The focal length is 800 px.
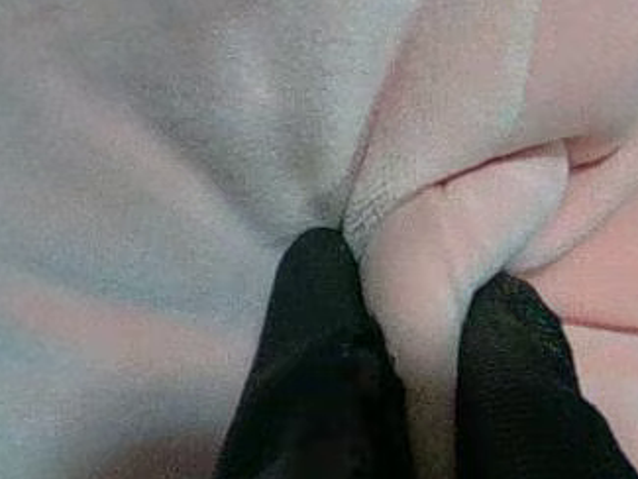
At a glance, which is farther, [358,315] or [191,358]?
[191,358]

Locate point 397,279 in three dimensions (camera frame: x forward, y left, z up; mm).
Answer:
(75, -7, -4)

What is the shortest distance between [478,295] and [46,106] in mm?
56

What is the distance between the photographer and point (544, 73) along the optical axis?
0.270 feet

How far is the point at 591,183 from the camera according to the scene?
10.0cm

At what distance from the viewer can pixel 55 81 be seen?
0.094 meters

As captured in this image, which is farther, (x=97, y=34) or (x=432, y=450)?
(x=97, y=34)

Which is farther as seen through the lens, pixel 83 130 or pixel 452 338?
pixel 83 130

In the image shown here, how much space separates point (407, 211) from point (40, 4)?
49 mm

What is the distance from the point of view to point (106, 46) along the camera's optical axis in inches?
3.53

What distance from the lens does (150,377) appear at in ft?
0.334

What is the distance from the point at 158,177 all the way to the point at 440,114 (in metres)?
0.035

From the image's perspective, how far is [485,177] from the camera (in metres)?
0.082

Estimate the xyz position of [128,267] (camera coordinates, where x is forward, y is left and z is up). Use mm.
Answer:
(99, 23, -3)

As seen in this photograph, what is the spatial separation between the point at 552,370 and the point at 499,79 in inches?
1.15

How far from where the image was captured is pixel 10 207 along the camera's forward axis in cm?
9.9

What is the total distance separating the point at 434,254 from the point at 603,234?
0.042 m

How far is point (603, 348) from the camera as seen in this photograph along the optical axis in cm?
11.2

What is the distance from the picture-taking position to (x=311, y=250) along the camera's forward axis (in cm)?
8.2

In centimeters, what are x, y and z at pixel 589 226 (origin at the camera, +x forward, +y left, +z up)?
(10.3, -3.5, 0.2)
